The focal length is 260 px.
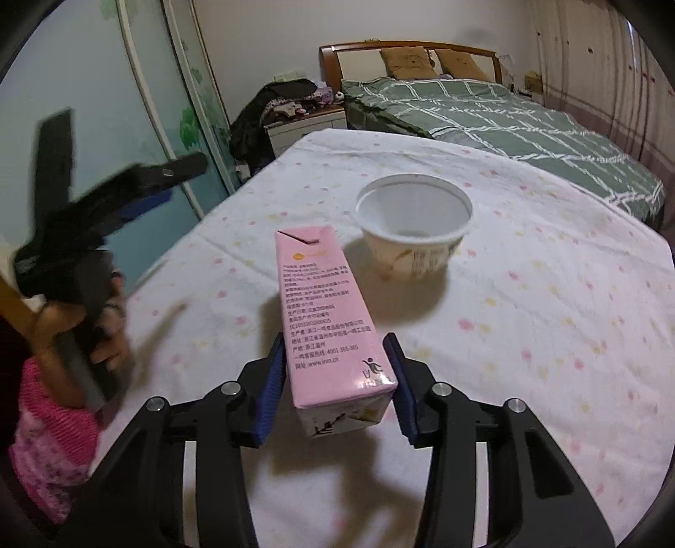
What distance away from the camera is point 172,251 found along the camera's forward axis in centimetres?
28.4

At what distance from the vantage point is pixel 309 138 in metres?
0.42

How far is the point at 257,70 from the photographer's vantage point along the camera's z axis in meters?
1.55

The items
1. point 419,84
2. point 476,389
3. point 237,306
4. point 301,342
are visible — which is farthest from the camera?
point 419,84

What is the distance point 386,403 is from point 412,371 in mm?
18

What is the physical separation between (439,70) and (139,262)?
8.681ft

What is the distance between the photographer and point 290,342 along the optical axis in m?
0.10

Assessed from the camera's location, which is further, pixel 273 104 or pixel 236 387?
pixel 273 104

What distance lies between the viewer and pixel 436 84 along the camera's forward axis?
1502mm

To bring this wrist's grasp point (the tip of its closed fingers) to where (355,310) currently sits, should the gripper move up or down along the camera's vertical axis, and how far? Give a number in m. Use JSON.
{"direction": "up", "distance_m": 0.021}

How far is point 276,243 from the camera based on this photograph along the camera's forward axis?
0.511ft

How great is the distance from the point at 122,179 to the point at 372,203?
0.586ft

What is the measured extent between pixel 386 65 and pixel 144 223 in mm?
2222

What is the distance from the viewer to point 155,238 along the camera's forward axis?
58.8 centimetres

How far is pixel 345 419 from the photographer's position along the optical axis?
95 mm

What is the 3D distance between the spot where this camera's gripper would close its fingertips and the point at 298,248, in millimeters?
60

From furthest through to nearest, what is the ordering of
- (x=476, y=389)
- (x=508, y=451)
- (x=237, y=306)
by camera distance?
1. (x=237, y=306)
2. (x=476, y=389)
3. (x=508, y=451)

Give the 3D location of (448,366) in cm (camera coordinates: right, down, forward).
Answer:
(7.1, 5.6, 14.3)

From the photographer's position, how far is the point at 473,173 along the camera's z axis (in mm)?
271

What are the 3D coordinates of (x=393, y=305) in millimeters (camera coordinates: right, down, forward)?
(42, 21, 181)

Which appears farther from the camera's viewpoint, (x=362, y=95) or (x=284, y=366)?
(x=362, y=95)

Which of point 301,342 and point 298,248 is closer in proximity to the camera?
point 301,342

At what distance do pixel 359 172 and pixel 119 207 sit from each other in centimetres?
28.3

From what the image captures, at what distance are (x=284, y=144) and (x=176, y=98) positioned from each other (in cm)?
95.8

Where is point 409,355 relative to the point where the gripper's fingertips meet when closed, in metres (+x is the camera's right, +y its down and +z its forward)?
(0.046, 0.014, 0.024)

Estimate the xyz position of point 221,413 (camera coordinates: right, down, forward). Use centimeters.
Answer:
(-3.3, 4.0, 6.3)

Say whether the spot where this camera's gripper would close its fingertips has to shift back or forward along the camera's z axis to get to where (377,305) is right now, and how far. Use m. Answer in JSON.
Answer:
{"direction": "forward", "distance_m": 0.054}
